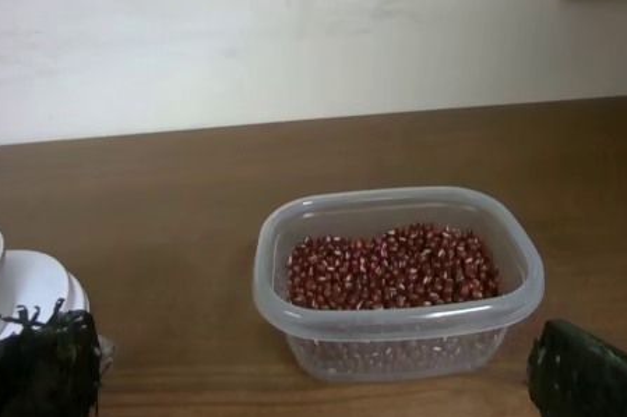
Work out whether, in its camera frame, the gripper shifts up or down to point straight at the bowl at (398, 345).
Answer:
down
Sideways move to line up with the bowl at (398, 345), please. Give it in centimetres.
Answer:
4 to the right
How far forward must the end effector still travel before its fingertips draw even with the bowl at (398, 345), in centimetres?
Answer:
11
